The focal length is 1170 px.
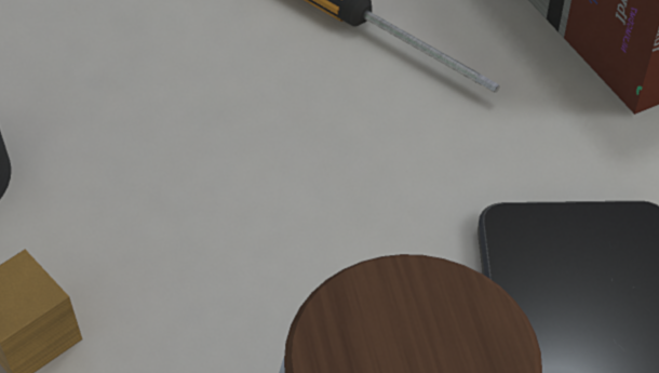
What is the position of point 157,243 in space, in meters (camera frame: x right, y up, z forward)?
(-0.066, -0.022, 0.449)

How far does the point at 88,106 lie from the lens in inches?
19.54

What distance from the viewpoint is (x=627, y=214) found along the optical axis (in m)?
0.446

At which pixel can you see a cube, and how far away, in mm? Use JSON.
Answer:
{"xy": [21, 316], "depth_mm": 394}

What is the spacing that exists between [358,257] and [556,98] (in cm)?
11.9

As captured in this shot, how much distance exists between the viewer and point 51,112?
19.45 inches

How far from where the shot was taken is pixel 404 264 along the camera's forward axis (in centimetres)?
31.0

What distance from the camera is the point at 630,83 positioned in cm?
48.5

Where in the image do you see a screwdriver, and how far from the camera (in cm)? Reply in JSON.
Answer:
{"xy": [343, 1], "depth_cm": 51.8}

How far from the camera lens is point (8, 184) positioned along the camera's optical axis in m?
0.468

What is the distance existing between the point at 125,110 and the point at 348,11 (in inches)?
4.21

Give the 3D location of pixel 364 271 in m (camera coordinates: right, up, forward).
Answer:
(0.009, -0.023, 0.309)

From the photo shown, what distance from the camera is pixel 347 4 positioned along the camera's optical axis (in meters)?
0.517

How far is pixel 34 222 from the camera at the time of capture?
456 millimetres
